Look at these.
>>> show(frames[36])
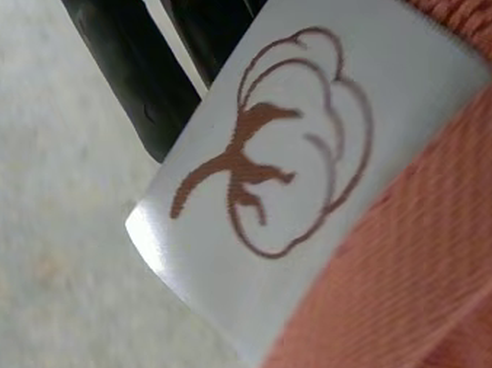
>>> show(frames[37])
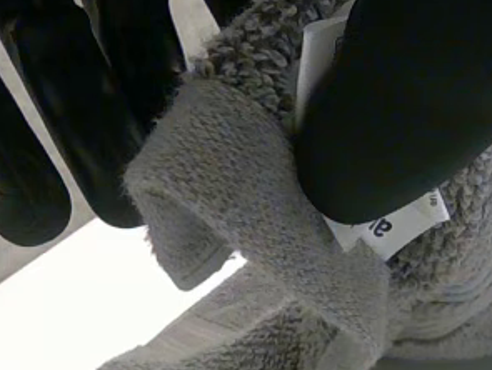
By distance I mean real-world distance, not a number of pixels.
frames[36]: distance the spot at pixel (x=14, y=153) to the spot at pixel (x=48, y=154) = 3.9 cm.
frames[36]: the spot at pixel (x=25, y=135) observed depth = 72.4 cm.
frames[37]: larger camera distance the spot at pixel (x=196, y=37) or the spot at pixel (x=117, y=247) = The spot at pixel (x=196, y=37).
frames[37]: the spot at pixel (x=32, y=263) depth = 66.1 cm.
